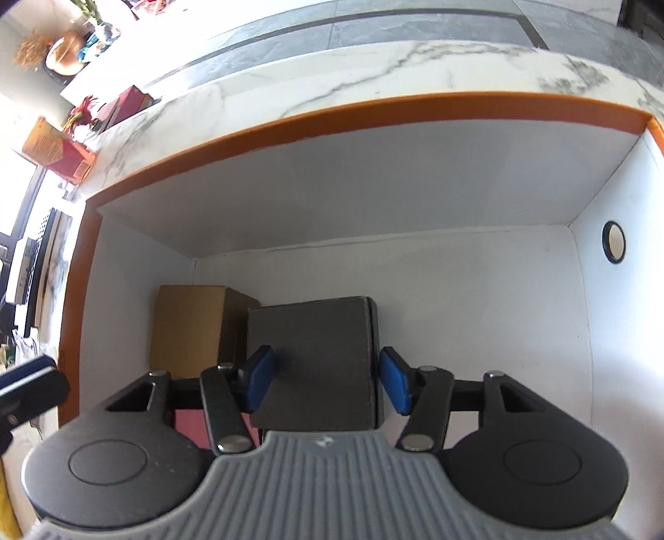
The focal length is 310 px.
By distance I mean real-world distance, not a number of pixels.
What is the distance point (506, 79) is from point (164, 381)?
0.329 m

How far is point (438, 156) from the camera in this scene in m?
0.116

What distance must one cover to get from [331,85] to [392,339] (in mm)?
237

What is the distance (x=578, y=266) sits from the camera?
0.509 ft

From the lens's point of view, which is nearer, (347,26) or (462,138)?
(462,138)

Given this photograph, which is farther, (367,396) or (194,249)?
(194,249)

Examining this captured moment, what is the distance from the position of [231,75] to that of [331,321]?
1.114 feet

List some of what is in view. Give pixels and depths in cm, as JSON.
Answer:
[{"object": "brown carton", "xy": [189, 324], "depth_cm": 17.5}, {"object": "black box", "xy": [313, 357], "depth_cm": 16.0}]

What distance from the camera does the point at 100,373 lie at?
141 mm

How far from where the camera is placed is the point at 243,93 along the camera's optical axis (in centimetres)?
29.5

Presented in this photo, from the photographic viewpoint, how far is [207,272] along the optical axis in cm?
23.6

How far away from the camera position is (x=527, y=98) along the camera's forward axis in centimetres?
7.7

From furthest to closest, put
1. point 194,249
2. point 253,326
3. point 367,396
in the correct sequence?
point 194,249, point 253,326, point 367,396

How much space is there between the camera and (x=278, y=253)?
0.221m

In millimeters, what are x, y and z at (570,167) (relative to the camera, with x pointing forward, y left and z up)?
(106, -115, 53)

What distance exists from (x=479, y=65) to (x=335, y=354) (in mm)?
288

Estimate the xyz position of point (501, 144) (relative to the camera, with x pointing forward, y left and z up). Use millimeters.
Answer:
(103, -70, 54)

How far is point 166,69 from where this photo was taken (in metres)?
1.248
